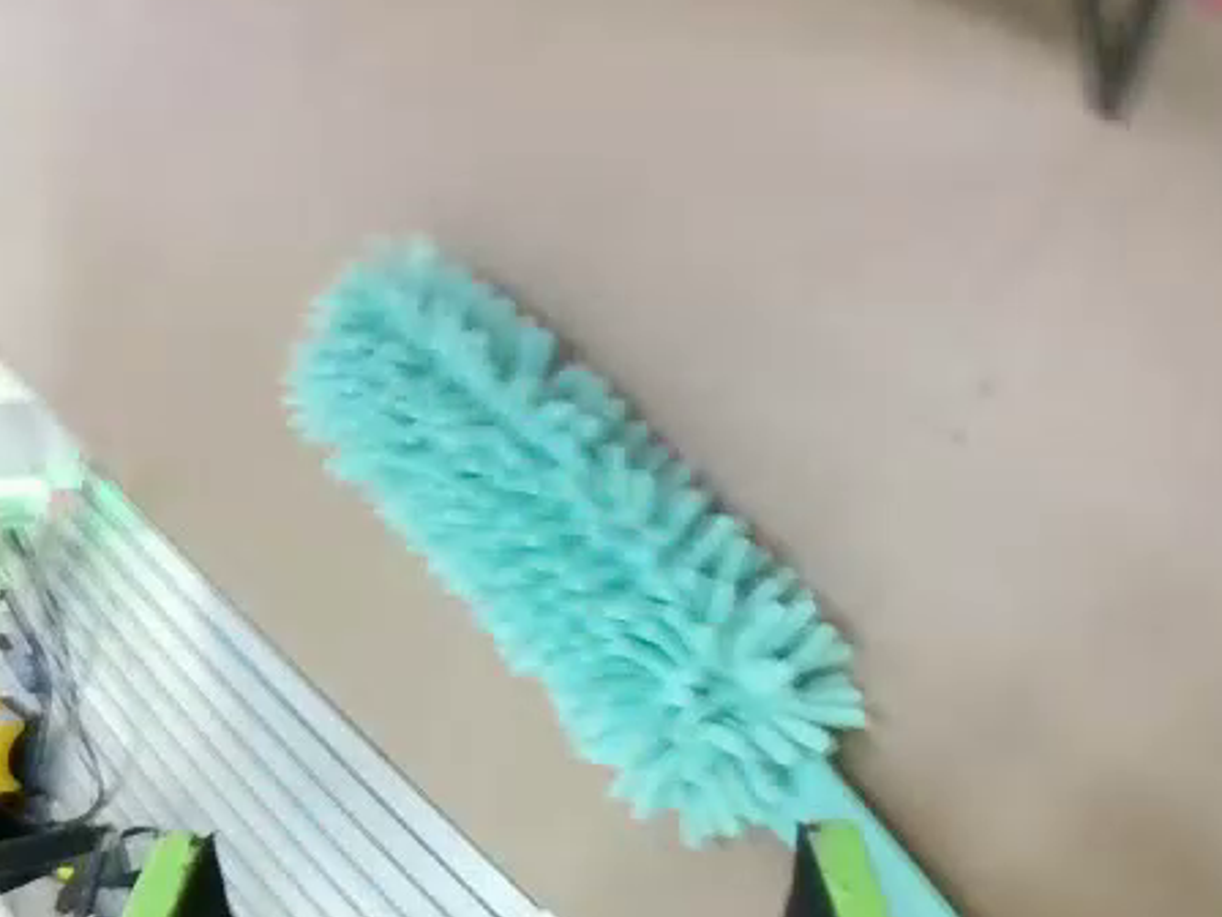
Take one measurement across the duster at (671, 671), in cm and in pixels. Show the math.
Real span ~ 10.5 cm
Edge pixels: (578, 753), (789, 568)
Span in the image = sqrt((789 - 578)**2 + (753 - 568)**2) = 281 px
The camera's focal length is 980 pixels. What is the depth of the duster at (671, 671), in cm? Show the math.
Depth = focal length * real span / span in the image = 980 * 10.5 / 281 = 36.6 cm
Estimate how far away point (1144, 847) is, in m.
0.278
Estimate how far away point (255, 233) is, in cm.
50.9
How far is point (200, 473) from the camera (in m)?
0.551
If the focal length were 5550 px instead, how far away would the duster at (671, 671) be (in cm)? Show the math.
Depth = focal length * real span / span in the image = 5550 * 10.5 / 281 = 207.4 cm
